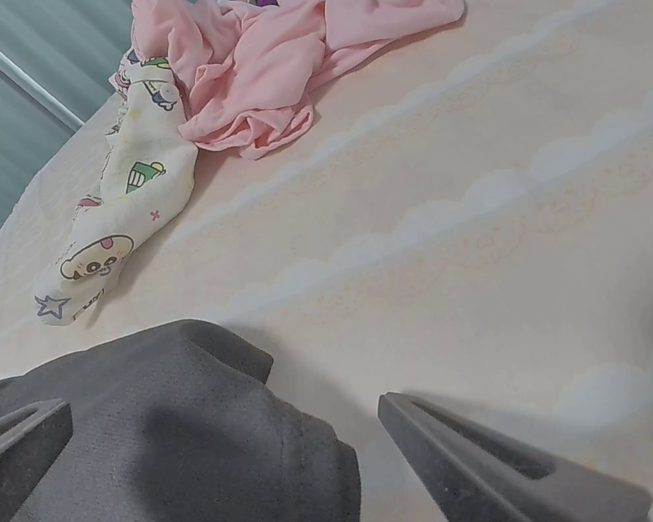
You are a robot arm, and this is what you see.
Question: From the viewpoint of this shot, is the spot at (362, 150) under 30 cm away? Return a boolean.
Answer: true

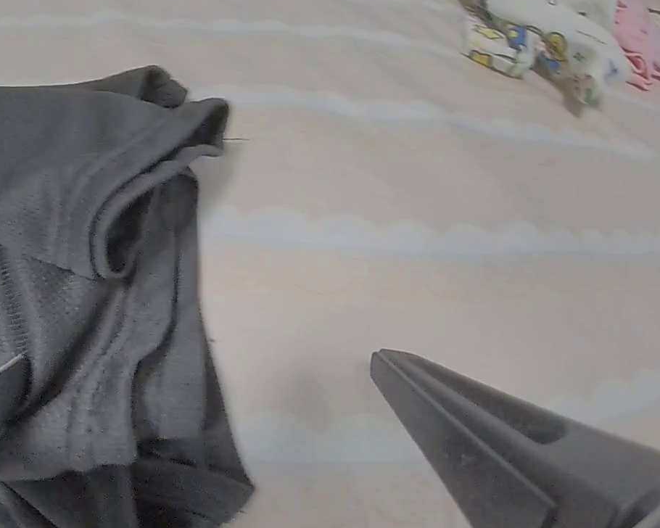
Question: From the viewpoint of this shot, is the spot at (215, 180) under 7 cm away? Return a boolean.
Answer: false

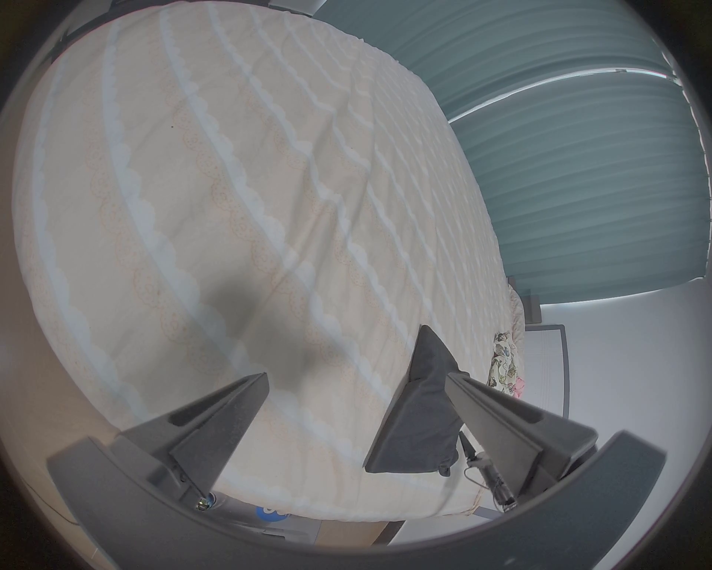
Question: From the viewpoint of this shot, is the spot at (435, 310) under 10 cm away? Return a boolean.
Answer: false

